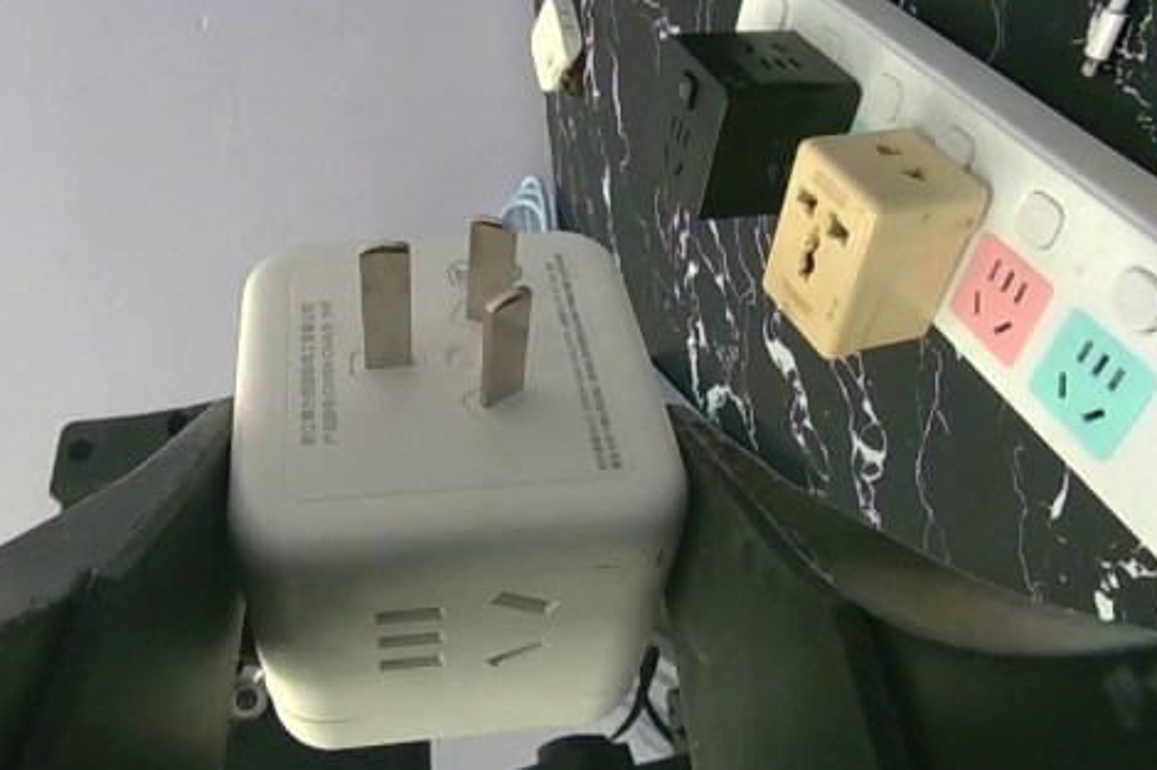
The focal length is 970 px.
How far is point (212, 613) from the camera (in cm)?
11.9
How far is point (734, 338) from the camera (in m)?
0.55
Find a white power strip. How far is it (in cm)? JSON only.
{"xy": [1099, 293], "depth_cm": 28.0}
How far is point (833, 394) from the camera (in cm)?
46.2
